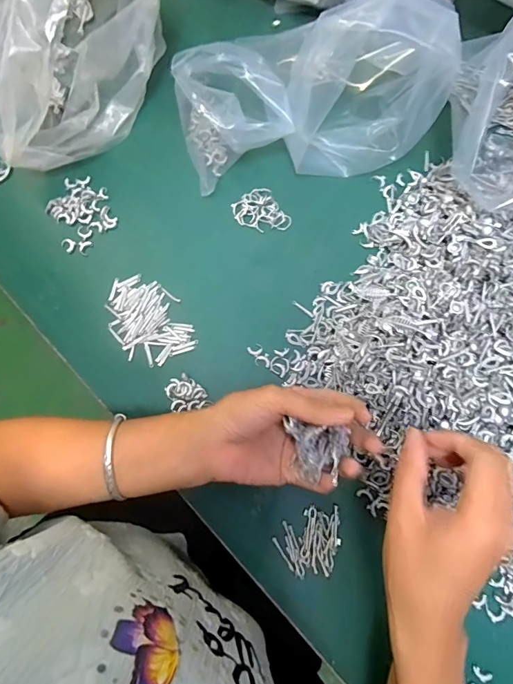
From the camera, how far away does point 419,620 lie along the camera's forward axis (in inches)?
9.75

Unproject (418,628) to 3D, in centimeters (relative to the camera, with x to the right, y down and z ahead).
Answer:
(9.2, 16.2, 24.8)

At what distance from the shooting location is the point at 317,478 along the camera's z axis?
289 millimetres

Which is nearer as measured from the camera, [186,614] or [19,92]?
[186,614]

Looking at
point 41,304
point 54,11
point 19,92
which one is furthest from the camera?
point 41,304

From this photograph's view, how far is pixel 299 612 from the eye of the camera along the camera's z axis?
34.7 centimetres

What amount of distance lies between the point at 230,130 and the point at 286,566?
1.222 feet

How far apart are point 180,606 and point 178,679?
1.99 inches

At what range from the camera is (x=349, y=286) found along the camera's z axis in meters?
0.392

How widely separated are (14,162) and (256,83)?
0.783ft

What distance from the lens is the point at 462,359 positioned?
1.167 ft

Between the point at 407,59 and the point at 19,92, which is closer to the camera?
the point at 19,92

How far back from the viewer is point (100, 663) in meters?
0.194

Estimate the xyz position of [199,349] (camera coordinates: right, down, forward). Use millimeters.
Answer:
(-54, 7, 387)

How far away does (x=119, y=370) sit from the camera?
379 mm

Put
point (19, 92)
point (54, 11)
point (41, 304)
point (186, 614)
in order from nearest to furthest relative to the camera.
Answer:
point (186, 614) → point (54, 11) → point (19, 92) → point (41, 304)

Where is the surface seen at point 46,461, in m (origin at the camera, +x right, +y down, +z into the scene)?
(-0.154, 0.087, 0.302)

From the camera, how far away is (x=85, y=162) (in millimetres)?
410

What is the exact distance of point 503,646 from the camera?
1.132ft

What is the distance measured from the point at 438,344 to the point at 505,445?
0.095 metres

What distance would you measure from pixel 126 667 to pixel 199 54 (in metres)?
0.422

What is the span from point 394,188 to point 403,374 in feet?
0.630

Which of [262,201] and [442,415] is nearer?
[442,415]
